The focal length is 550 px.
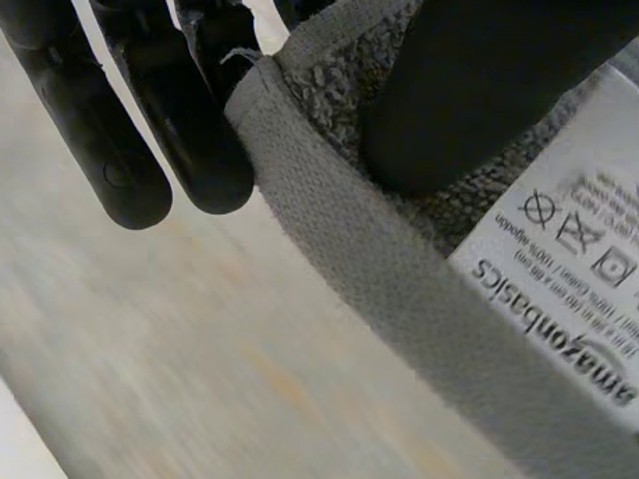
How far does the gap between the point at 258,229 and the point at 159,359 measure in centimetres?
17.9

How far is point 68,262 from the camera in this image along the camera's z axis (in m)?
0.659

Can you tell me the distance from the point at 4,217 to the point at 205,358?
0.367 meters

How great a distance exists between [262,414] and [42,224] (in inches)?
15.38

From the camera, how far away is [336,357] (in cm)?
54.6

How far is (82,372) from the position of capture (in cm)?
59.9

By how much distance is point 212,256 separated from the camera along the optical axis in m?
0.617

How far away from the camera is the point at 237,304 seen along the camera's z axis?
0.590 m

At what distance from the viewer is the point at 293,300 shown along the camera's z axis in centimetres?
57.7

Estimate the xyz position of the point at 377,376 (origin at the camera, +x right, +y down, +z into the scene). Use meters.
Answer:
(0.055, 0.130, 0.530)

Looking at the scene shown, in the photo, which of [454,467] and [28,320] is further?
[28,320]

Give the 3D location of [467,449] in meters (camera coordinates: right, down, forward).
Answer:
(0.128, 0.183, 0.492)

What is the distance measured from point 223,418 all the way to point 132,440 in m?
0.101

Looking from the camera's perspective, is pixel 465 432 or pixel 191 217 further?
pixel 191 217

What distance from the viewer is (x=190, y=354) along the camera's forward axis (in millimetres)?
579

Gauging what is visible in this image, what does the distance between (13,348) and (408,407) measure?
461 mm

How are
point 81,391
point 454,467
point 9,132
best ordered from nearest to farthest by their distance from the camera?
point 454,467, point 81,391, point 9,132

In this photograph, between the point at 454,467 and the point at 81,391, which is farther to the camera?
the point at 81,391

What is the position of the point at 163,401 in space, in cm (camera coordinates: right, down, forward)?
(-16.3, 16.9, 56.7)

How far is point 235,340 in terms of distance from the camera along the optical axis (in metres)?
0.574

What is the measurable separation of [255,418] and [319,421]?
0.064 meters

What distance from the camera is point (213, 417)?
1.801ft

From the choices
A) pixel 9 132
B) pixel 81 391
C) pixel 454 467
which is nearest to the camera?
pixel 454 467
